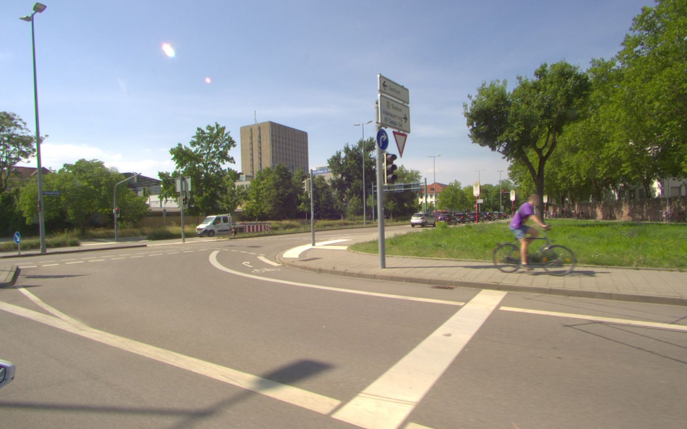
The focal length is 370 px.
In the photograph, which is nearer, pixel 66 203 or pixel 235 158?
pixel 66 203

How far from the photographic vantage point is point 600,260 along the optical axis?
945 cm

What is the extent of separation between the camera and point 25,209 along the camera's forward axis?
37.9 meters

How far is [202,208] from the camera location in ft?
159

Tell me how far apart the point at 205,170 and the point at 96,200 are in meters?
18.9

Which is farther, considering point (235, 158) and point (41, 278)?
point (235, 158)

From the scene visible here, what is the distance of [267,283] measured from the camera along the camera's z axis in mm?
8945

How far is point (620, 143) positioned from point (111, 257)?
1517 inches

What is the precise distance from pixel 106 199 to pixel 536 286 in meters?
40.4

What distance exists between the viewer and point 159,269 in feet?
38.0

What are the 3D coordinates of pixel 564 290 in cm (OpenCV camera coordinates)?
(441, 147, 735)

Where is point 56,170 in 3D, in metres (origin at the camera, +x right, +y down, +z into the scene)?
(-29.48, -4.33, 37.25)

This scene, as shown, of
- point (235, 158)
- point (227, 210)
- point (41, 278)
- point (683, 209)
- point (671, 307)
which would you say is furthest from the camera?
point (235, 158)

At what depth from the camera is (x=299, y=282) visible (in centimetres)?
927

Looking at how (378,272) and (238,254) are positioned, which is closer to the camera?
(378,272)

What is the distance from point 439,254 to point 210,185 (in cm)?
4261

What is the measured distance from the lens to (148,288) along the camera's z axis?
840 cm

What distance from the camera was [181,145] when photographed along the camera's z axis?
163 ft

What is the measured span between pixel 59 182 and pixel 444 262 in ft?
129

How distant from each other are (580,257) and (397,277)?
5.19 metres

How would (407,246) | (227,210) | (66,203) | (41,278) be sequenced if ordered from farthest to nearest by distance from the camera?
1. (227,210)
2. (66,203)
3. (407,246)
4. (41,278)

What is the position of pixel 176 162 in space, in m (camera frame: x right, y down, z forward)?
(-24.97, -7.41, 54.48)

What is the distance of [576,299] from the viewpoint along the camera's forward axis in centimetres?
696
